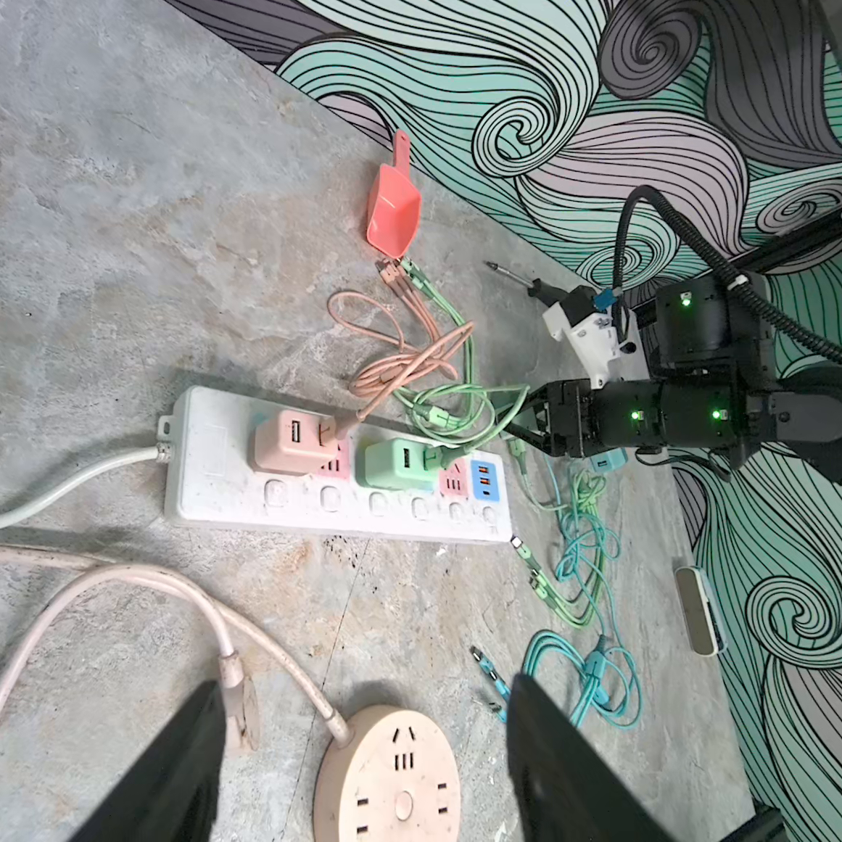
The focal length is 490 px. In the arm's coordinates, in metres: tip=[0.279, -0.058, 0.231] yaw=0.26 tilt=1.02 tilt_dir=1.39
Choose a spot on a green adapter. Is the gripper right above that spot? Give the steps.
Green adapter: at (400, 463)
Where the gripper would land: (122, 670)
Offset right in the picture: about 0.137 m
Offset up in the picture: about 0.115 m
Picture right, in the arm's axes = (cos(yaw), sin(yaw)) = (cos(0.26), sin(0.26)) = (0.966, 0.257)
Picture up, in the arm's axes = (-sin(yaw), cos(yaw)) = (-0.257, 0.966)
Move = offset right * picture right + offset up * picture up = 0.137 * (0.966, 0.257) + 0.115 * (-0.257, 0.966) = (0.103, 0.146) m
Goal = tip + move = (0.279, -0.058) + (0.103, 0.146) = (0.382, 0.088) m
Length of the move = sqrt(0.103^2 + 0.146^2) = 0.179 m
Lined up (within 0.02 m)? 0.179 >= 0.02, so no
